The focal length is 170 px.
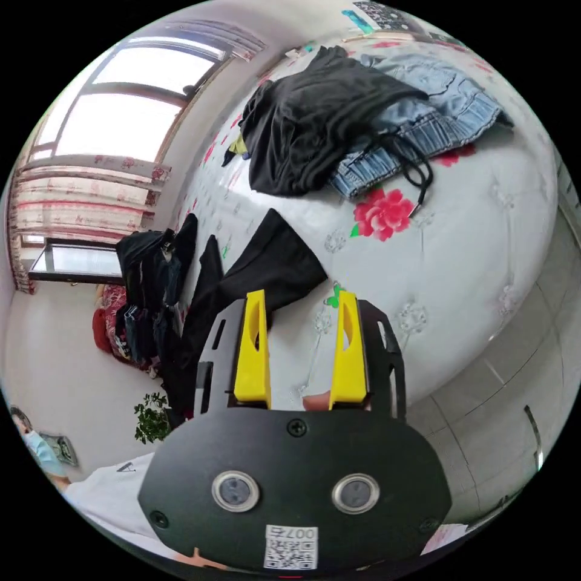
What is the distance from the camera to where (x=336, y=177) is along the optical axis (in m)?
0.244

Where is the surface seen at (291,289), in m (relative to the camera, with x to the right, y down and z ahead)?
(0.000, -0.012, 0.301)

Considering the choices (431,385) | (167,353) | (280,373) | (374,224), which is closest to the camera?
(431,385)

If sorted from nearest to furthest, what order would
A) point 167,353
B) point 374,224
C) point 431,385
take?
1. point 431,385
2. point 374,224
3. point 167,353

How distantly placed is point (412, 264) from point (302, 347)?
225 mm

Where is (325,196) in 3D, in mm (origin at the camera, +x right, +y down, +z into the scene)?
(66, -191, 288)

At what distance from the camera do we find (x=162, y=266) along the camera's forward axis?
77.9 centimetres

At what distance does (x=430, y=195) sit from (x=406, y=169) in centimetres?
5.7

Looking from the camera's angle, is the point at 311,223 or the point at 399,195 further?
the point at 311,223

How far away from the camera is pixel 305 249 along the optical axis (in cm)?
30.9

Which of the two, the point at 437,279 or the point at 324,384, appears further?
the point at 324,384

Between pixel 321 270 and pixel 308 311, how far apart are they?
0.078 meters

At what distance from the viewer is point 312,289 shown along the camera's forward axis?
0.291 m

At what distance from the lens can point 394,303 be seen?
201 mm

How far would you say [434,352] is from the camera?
0.159 m

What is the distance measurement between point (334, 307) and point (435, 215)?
0.673 ft

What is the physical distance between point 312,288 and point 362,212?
151 millimetres

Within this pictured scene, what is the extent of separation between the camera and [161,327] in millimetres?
1015

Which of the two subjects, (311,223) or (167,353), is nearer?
(311,223)

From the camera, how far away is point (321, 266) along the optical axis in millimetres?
281

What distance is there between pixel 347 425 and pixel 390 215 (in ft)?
0.862

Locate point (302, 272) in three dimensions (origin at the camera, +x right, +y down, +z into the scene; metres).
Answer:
(0.020, -0.043, 0.296)

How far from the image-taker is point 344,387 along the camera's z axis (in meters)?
0.061
